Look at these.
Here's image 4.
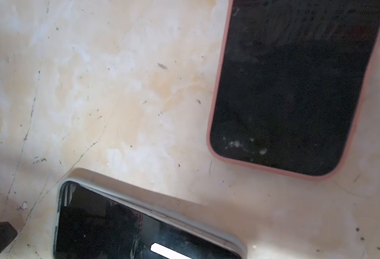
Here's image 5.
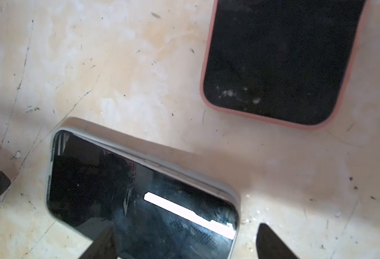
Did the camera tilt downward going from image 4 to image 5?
yes
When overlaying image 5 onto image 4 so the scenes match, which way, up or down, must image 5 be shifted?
down
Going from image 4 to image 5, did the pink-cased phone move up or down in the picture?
up
